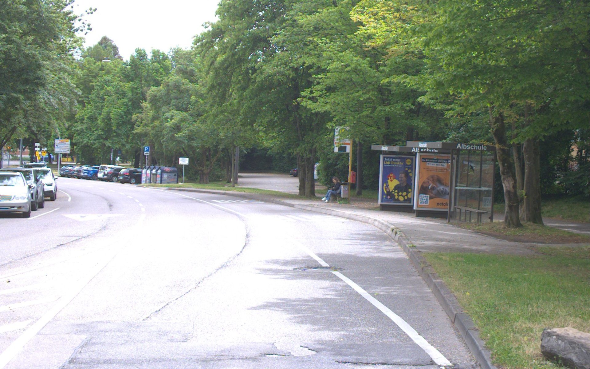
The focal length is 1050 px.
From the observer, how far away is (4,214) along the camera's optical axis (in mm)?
32493

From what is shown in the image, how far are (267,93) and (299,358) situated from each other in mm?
46940

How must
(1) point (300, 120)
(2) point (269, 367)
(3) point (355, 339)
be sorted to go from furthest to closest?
(1) point (300, 120) > (3) point (355, 339) > (2) point (269, 367)

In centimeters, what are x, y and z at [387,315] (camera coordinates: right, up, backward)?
(100, -142, -1118)

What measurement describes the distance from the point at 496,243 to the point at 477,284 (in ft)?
33.0

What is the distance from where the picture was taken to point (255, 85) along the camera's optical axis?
56.3 m

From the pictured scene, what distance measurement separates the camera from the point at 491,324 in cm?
950

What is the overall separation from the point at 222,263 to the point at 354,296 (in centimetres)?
499

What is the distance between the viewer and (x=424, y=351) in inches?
357

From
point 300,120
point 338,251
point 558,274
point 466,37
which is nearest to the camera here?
point 558,274

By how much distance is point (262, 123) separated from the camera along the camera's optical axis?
199 feet

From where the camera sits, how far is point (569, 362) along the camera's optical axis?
7358 mm

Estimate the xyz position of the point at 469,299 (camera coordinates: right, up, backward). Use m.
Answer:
(1.97, -1.31, -11.74)

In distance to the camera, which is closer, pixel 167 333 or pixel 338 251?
pixel 167 333

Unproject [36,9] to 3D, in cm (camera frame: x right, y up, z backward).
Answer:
(-1017, 676, -4173)

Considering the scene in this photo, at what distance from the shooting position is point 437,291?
13.8 meters

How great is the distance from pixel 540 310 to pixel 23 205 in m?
24.4

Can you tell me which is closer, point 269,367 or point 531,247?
point 269,367

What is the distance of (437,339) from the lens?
31.6 ft

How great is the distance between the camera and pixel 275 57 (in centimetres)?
5316

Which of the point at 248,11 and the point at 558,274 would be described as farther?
the point at 248,11

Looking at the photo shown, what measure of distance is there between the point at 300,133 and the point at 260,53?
533cm

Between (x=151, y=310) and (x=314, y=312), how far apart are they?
5.78 ft
